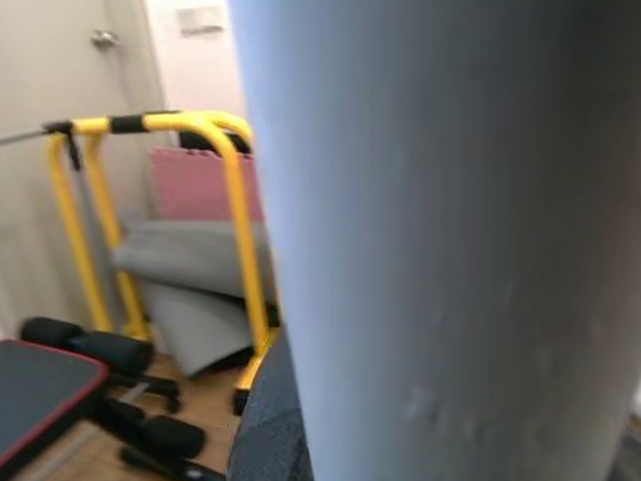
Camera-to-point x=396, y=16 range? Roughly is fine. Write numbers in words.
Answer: Four centimetres
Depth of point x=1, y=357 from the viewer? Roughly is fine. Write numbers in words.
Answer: Eighty-nine centimetres
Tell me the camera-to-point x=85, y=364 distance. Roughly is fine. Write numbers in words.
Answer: Eighty-six centimetres
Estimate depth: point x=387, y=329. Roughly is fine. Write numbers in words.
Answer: Five centimetres
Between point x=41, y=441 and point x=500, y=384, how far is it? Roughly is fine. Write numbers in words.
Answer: Eighty-three centimetres
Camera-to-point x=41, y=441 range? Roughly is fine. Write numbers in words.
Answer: Seventy-three centimetres
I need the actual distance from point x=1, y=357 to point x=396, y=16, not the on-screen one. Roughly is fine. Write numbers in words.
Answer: One hundred three centimetres
